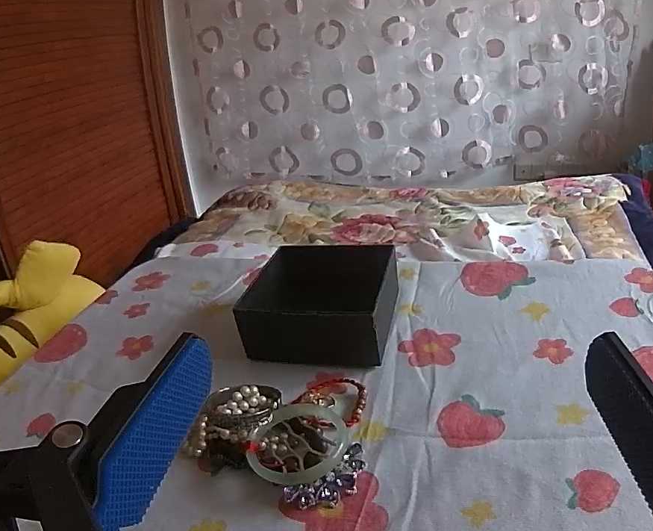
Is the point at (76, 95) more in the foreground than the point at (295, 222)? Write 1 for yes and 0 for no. 1
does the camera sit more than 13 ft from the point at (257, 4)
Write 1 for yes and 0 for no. 0
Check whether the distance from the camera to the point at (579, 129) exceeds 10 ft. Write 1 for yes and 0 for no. 0
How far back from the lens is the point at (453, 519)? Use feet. I'd say 0.8 ft.
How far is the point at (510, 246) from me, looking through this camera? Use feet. The point at (510, 246) sits about 3.6 ft away.
